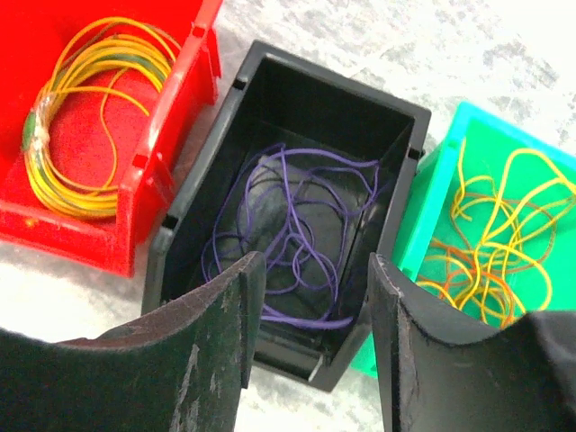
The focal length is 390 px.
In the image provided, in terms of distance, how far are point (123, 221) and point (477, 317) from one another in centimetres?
24.2

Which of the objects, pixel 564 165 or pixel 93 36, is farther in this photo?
pixel 93 36

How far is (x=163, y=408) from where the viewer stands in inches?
2.53

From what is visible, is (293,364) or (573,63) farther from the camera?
(573,63)

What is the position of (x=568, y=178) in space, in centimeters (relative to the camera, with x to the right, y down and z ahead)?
(18.9, -2.5, 24.3)

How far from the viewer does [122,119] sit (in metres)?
0.301

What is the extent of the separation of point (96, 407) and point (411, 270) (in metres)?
0.183

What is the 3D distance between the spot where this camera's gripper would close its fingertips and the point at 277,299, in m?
0.129

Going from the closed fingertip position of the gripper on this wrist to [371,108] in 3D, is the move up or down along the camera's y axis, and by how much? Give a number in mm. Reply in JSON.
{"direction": "up", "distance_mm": 87}

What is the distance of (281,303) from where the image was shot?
0.270 m

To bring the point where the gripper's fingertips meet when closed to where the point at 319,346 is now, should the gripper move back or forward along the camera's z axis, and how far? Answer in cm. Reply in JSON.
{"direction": "forward", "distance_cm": 7.7}

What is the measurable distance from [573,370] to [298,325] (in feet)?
0.717

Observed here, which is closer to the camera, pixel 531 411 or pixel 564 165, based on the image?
pixel 531 411

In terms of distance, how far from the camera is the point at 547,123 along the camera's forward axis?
0.340 m

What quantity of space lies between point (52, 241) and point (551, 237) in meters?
0.325

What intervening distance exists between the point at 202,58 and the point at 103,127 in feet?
0.331

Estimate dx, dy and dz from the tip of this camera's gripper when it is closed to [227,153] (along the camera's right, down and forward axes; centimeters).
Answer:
(-4.7, -5.6, 9.1)

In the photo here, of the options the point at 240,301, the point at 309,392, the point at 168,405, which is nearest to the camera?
the point at 168,405

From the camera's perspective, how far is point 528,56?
0.360 meters

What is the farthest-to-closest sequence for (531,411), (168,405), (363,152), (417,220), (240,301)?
(363,152), (417,220), (240,301), (168,405), (531,411)

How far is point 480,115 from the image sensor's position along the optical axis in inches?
9.42

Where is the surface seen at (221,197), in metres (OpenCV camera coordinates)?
(-0.045, -0.013, 0.276)

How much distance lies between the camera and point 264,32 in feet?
1.104

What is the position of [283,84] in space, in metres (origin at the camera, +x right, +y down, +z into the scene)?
(-0.002, -0.086, 0.257)

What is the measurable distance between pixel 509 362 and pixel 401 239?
19.2cm

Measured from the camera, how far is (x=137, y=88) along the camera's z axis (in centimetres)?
30.8

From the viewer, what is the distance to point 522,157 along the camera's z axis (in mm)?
248
